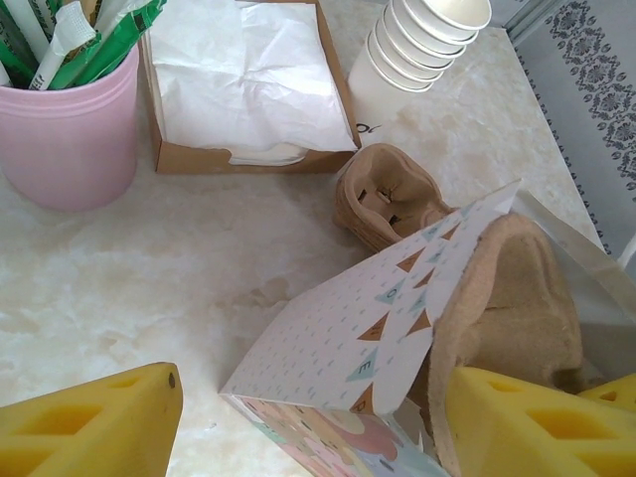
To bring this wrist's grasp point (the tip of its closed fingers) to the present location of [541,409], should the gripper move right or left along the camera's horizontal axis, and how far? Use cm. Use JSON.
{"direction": "right", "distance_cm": 4.1}

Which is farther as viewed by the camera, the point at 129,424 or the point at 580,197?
the point at 580,197

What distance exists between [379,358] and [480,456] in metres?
0.059

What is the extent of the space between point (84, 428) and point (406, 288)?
0.415ft

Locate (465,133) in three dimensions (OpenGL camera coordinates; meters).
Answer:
(0.236, 0.165, -0.595)

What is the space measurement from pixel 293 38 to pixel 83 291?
34.2 centimetres

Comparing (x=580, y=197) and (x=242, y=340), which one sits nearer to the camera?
(x=242, y=340)

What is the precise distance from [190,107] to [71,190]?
0.406 ft

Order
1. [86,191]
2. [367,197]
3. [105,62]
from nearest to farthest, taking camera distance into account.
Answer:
1. [105,62]
2. [86,191]
3. [367,197]

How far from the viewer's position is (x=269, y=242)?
1.321 ft

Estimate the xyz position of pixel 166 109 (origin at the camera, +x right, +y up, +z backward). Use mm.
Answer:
(-129, 117, -346)

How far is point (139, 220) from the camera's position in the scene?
1.173ft

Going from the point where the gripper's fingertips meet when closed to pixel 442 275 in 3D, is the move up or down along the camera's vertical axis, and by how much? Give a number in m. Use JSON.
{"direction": "up", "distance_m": 0.022}

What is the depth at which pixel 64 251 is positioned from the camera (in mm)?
324

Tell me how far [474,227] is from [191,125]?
27.6 centimetres

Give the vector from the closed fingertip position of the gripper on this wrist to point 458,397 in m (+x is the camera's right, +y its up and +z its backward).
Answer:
(0.032, -0.001, 0.006)

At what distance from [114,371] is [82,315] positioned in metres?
0.052

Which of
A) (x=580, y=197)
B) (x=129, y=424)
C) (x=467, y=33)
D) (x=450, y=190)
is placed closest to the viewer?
(x=129, y=424)

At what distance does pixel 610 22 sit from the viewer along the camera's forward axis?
0.664 m

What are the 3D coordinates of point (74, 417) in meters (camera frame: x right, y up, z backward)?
(-0.044, -0.033, -0.072)

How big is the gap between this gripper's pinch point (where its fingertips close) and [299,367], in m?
0.111

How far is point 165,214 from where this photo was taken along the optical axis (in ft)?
1.211

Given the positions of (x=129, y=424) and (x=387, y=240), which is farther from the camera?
(x=387, y=240)

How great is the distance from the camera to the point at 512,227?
14.9 cm

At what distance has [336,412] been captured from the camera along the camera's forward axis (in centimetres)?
13.5

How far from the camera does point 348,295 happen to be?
0.227 metres

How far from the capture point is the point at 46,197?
0.312 metres
